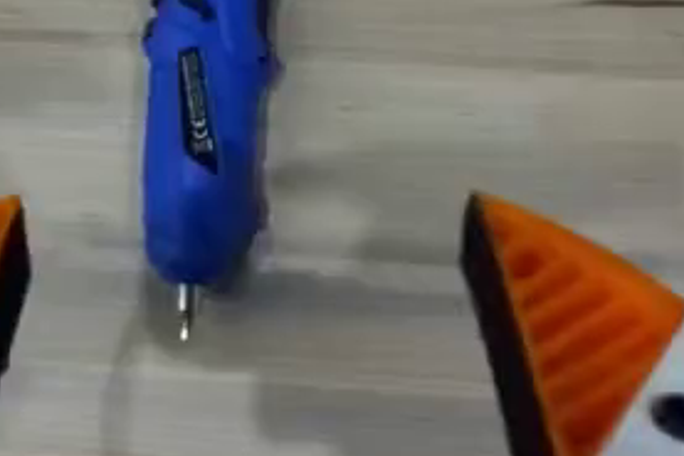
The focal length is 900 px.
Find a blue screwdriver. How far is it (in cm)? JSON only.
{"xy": [211, 38], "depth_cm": 36.4}
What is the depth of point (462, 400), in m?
0.397
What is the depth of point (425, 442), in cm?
39.7
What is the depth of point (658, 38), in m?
0.398
